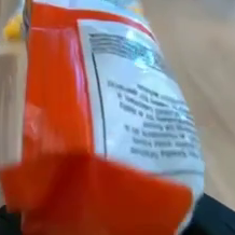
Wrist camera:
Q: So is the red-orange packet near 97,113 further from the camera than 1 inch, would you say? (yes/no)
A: Yes
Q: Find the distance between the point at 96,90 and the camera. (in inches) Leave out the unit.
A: 2.8
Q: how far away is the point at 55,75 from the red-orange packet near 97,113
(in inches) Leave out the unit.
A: 0.6
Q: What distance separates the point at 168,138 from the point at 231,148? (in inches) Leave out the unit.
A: 6.8
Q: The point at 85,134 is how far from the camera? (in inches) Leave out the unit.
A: 2.4
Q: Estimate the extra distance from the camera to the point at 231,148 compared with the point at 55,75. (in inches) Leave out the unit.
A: 6.2
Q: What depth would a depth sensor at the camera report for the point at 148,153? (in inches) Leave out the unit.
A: 2.5
